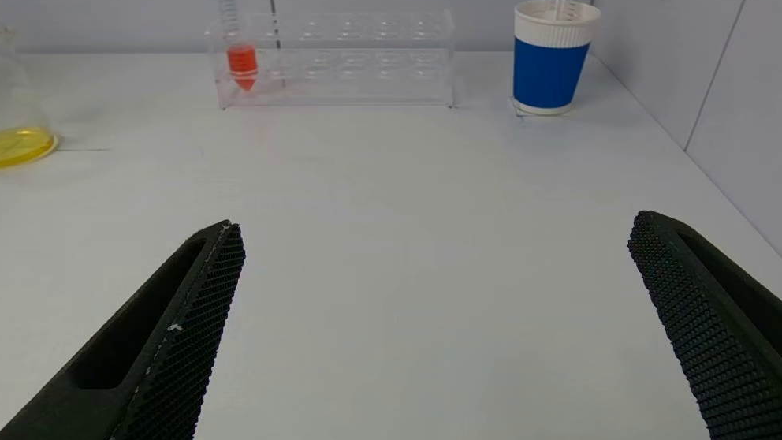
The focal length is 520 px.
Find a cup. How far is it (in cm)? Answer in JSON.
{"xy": [552, 40], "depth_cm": 44.9}
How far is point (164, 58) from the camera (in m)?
0.641
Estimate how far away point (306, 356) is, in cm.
27.2
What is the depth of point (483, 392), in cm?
25.5
